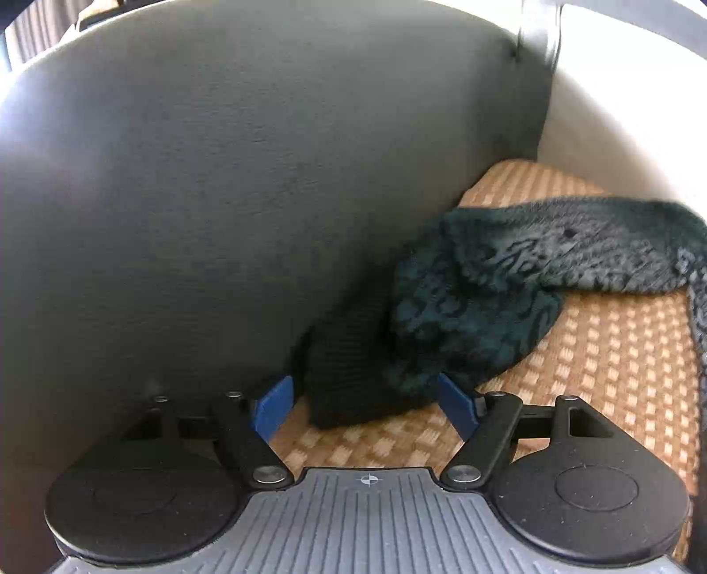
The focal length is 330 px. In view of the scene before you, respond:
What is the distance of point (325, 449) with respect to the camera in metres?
0.169

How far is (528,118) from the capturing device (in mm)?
415

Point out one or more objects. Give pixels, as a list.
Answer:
- sleeve (464, 309)
- grey panel (221, 199)

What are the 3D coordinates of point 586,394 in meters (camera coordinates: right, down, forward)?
(0.143, 0.058, 0.170)

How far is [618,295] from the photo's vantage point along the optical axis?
8.72 inches

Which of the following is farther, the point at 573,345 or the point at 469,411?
the point at 573,345

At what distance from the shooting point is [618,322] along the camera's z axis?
0.204m

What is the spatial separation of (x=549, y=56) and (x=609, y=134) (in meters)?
0.156

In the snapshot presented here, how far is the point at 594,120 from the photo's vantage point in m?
0.365

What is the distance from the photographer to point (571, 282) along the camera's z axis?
22.4cm

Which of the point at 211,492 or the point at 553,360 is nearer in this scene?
the point at 211,492

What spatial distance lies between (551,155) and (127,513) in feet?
1.947

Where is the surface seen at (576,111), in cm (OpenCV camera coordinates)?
(33.9, -30.4, 37.4)

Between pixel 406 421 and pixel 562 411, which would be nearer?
pixel 562 411

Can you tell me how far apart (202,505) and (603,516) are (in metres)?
0.074

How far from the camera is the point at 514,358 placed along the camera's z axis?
18.6cm

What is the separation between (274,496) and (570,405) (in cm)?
8.7

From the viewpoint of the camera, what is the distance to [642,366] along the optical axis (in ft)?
0.578
